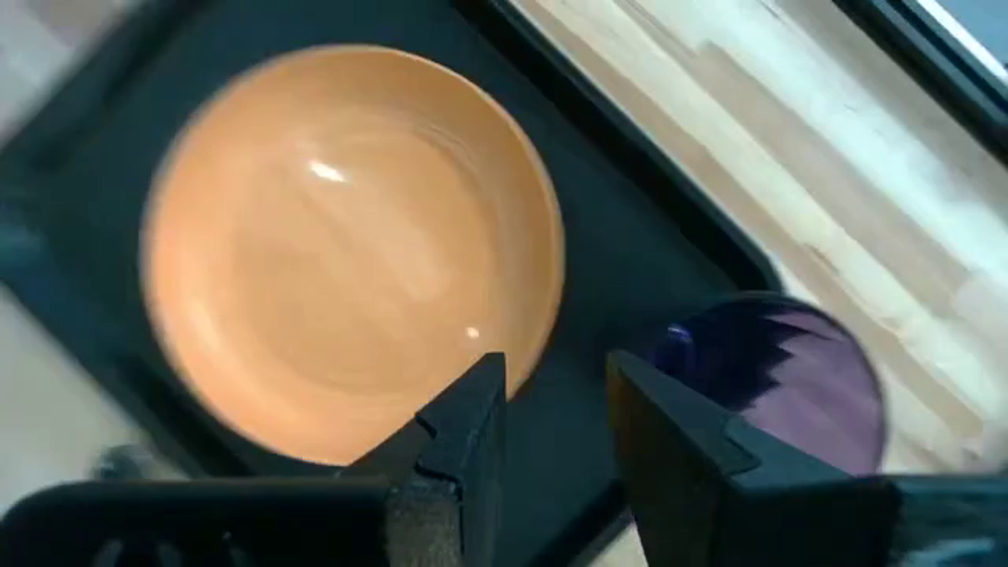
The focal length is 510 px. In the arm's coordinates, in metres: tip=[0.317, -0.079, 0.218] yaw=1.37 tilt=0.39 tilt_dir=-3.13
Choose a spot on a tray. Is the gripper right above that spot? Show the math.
Tray: at (659, 257)
Where the gripper would land: (560, 321)
Gap right in the image ≈ 0.063 m
Gap up in the image ≈ 0.042 m
Image right, in the arm's axes = (cos(yaw), sin(yaw)) = (cos(1.37), sin(1.37)) = (0.199, 0.980)
Image up, in the arm's axes = (-sin(yaw), cos(yaw)) = (-0.980, 0.199)
Move = gap right * image right + gap up * image up = 0.063 * (0.199, 0.980) + 0.042 * (-0.980, 0.199) = (-0.029, 0.070) m
Target = tip + move = (0.317, -0.079) + (-0.029, 0.070) = (0.288, -0.009) m
Length of the move = sqrt((-0.029)^2 + 0.070^2) = 0.076 m
Lined up (within 0.02 m)? 0.076 >= 0.02, so no
